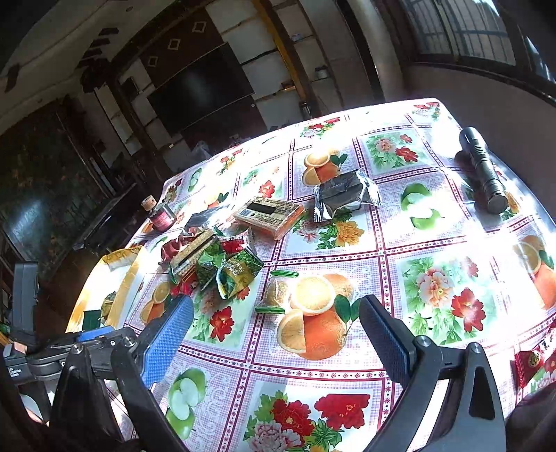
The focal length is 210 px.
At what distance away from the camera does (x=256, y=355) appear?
0.576 feet

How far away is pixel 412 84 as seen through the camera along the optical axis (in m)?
1.192

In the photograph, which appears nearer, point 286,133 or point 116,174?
point 286,133

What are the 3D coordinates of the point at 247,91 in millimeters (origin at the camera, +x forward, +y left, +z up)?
(1889, 300, 1517)

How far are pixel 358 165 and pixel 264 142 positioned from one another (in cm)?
25.7

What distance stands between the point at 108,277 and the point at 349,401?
56.5 centimetres

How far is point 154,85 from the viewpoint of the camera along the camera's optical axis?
1.861 metres

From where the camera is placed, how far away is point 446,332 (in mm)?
115

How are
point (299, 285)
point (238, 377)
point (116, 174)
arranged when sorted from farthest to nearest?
1. point (116, 174)
2. point (299, 285)
3. point (238, 377)

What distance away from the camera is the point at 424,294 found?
0.148 meters

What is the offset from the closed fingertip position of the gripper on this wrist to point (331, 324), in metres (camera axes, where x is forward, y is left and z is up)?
(0.042, -0.048, -0.042)

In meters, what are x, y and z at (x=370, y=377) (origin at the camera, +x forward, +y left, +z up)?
(0.124, -0.071, -0.107)

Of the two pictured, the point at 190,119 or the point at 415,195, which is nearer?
the point at 415,195

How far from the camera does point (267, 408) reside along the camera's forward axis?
133 mm

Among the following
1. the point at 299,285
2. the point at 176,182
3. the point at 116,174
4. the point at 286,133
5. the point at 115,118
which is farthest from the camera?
the point at 116,174

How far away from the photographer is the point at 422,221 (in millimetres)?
203

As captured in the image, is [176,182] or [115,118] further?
[115,118]

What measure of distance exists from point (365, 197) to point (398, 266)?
10.0 cm

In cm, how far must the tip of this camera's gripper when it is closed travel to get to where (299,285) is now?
8.9

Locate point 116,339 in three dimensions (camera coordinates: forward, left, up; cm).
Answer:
(15.3, 16.1, -10.5)

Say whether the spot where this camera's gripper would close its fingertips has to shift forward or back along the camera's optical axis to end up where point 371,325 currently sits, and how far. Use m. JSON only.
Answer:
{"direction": "back", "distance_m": 0.036}

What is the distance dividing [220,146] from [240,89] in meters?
0.785

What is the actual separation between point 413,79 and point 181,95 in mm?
2403

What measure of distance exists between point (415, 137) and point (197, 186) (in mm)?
513

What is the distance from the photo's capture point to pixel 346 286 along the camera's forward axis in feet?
0.636

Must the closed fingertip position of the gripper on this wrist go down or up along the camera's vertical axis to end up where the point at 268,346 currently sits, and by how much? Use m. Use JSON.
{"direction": "down", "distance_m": 0.066}

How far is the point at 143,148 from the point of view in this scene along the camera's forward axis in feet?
7.872
